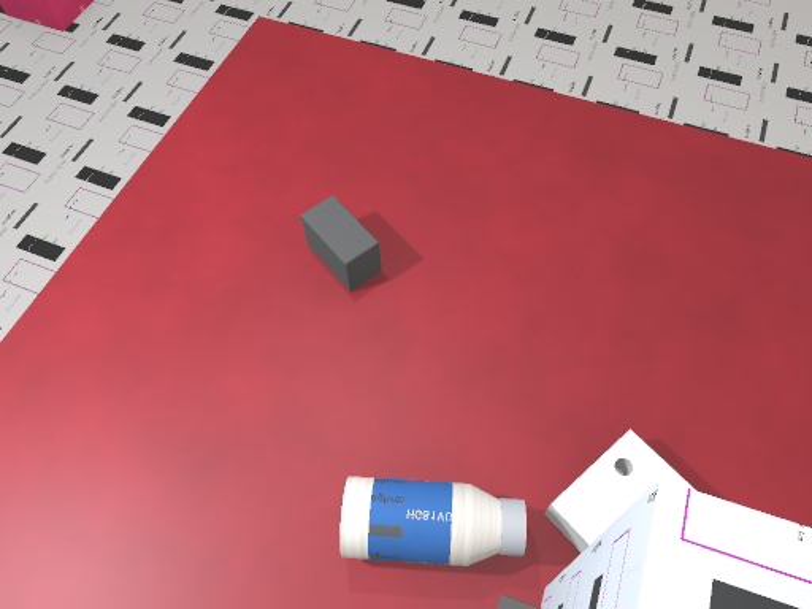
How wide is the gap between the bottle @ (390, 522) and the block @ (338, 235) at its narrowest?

139 millimetres

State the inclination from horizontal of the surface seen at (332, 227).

0 deg

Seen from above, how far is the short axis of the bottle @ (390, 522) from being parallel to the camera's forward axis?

4 deg

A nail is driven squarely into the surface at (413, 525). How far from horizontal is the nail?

70 deg

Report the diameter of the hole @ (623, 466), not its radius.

10 millimetres

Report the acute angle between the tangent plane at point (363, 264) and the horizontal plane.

89 deg

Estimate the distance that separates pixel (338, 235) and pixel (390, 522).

196 millimetres

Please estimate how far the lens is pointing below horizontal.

59 deg

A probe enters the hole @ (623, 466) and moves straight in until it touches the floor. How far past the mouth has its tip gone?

19 millimetres

